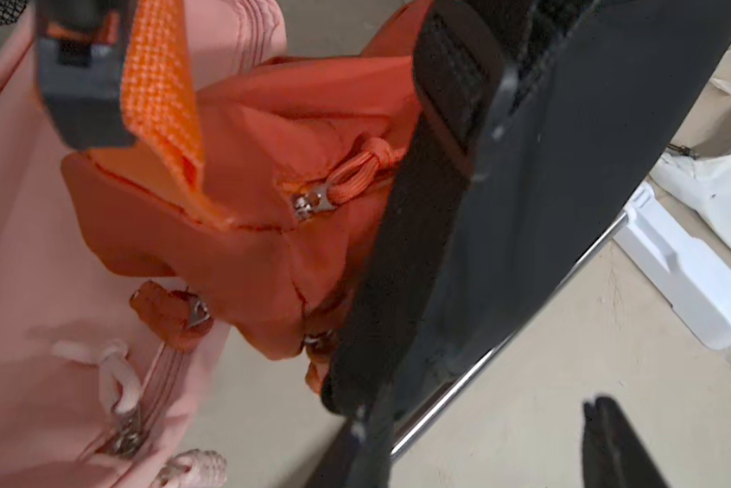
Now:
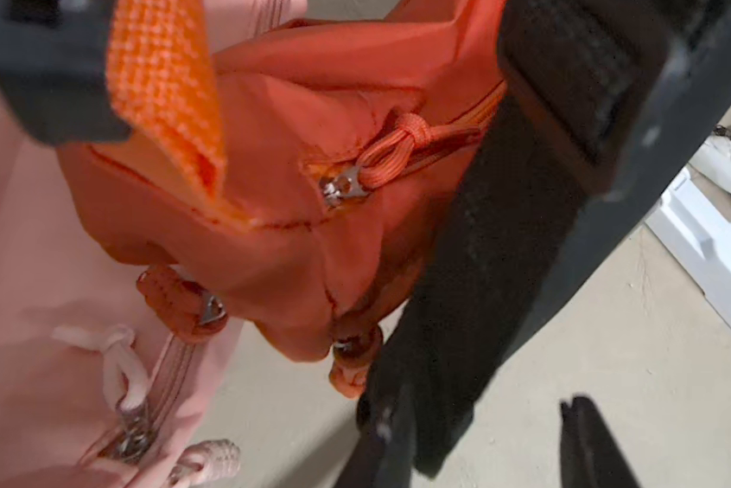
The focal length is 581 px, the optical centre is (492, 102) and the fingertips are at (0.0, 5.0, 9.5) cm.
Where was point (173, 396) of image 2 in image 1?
[163, 399]
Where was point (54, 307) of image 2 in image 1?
[55, 326]
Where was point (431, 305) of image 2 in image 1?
[373, 290]
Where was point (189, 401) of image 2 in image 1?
[178, 403]
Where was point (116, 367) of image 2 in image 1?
[111, 376]
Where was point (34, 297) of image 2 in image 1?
[37, 317]
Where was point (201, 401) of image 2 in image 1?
[189, 403]
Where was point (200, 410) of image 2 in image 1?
[187, 411]
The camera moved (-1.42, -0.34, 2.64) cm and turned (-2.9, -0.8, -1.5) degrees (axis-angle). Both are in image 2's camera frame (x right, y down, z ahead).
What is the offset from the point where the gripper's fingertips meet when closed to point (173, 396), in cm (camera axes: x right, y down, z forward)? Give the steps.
Same point in image 1: (163, 399)
Lens distortion: small
Corrected for the turn = (163, 399) rotated by (2.9, 0.8, 1.5) degrees = (174, 352)
Parallax in y = 352 − 396 = -44 px
Pixels from centre = 352 − 102 = 250 px
Depth = (focal length × move down − pixels from centre × move ahead) / parallax = (581 × (-0.34) − 250 × 2.64) / (-44) = (-197.54 − 660) / (-44) = -857.54 / (-44) = 19.5 cm
Right of the camera ≈ -10.7 cm
Down from the camera ≈ 9.3 cm
Offset = (right, down, depth) − fingertips = (-10.7, 9.3, 19.5) − (0.0, 5.0, 9.5) = (-10.7, 4.3, 10.0) cm
Between the fingers? no
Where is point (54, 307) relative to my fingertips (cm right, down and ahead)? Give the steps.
Same point in image 1: (55, 326)
Lens distortion: small, but non-square pixels can throw off triangulation
Estimated depth ≈ 21.9 cm
Right of the camera ≈ -16.5 cm
Down from the camera ≈ 7.3 cm
Offset = (right, down, depth) − fingertips = (-16.5, 7.3, 21.9) − (0.0, 5.0, 9.5) = (-16.5, 2.3, 12.4) cm
Between the fingers? no
